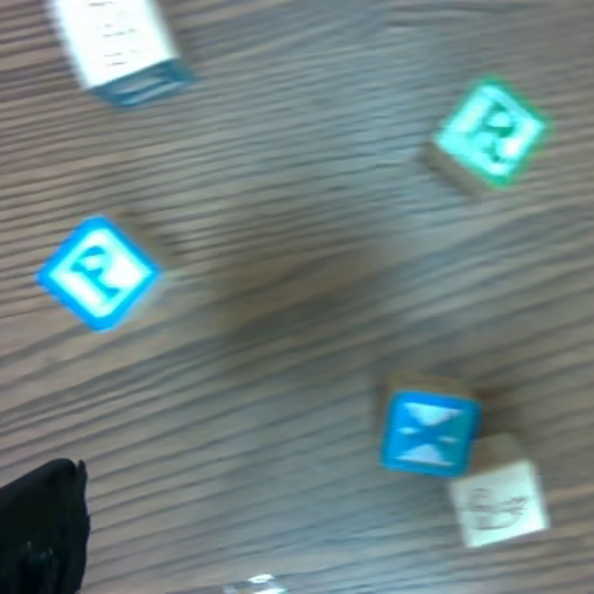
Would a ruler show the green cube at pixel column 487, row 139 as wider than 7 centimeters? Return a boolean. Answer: false
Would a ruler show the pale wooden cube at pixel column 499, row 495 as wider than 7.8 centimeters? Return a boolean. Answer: false
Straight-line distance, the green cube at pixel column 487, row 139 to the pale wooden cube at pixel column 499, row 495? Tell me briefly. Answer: I get 12.9 centimeters.
